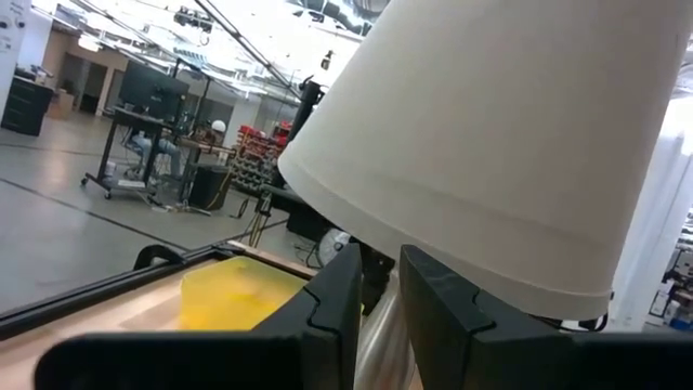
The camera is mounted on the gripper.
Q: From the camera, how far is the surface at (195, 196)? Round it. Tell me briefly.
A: Maybe 4.2 meters.
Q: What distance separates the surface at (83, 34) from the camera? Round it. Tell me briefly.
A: Close to 4.8 meters.
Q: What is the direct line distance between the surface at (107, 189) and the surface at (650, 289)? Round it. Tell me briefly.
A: Somewhere around 5.5 meters.
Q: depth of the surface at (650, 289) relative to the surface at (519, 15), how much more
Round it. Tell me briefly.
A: By about 3.2 meters.
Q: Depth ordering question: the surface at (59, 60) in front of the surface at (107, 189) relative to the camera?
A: No
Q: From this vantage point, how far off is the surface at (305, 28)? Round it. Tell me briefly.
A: Roughly 5.0 meters.
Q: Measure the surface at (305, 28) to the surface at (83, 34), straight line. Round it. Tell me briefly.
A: ~3.1 meters
